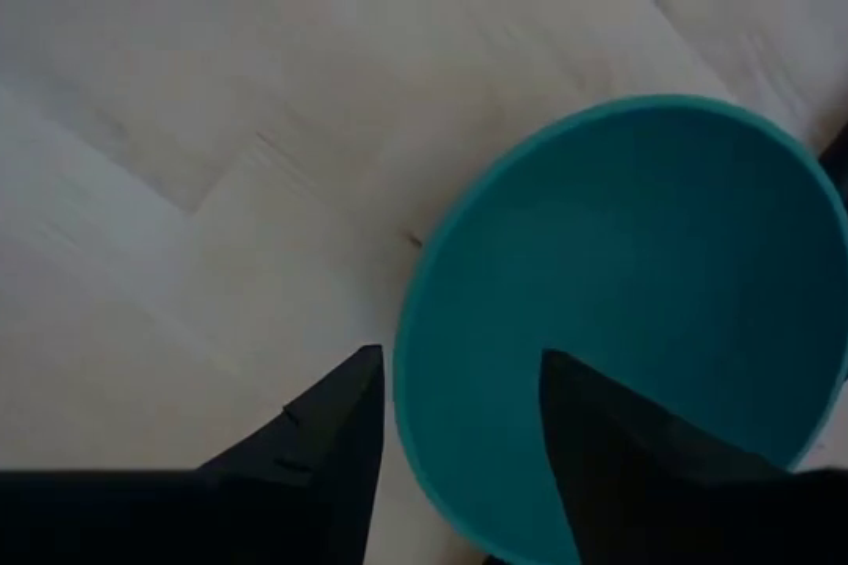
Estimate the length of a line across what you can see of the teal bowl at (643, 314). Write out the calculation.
Real size: about 15.0 cm
Edge pixels: (398, 420), (847, 216)
Size in the image = sqrt((847 - 398)^2 + (420 - 216)^2) = 493 px
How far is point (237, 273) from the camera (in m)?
0.195
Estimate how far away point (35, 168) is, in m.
0.174
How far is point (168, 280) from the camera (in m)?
0.190
